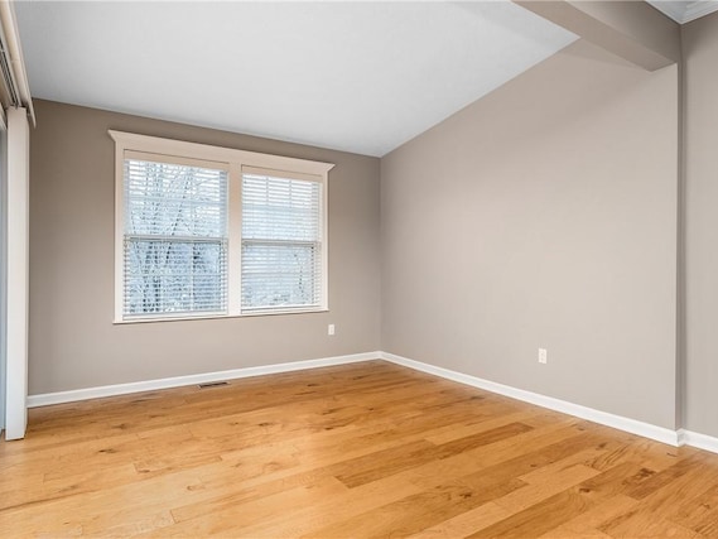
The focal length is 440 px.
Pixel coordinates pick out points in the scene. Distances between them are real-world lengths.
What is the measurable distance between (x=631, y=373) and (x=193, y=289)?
12.0ft

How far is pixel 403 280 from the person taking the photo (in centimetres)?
502

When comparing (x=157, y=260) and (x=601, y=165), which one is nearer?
(x=601, y=165)

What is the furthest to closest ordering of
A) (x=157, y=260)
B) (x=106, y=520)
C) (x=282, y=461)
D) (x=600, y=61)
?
(x=157, y=260) → (x=600, y=61) → (x=282, y=461) → (x=106, y=520)

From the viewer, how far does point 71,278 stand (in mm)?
3688

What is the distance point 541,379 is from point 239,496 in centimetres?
248

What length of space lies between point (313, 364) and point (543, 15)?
3.76 metres

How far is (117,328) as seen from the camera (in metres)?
3.87

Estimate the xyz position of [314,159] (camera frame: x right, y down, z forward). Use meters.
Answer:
(-0.49, -1.21, 4.90)

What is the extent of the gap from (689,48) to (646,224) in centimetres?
110

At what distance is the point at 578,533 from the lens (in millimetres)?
1822

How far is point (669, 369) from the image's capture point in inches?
109

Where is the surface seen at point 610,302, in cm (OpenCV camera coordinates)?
(176, 23, 309)

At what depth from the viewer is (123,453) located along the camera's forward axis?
104 inches

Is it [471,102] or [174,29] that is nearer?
[174,29]

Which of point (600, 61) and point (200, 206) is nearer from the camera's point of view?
point (600, 61)

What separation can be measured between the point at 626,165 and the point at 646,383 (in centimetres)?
144

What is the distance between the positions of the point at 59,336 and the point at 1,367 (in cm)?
80

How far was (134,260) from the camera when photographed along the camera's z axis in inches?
156

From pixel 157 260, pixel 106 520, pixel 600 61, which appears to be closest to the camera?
pixel 106 520

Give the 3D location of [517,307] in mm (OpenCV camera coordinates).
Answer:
(1342, 319, 3737)

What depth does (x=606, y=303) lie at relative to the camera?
3.12 meters

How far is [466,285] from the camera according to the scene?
13.8 ft
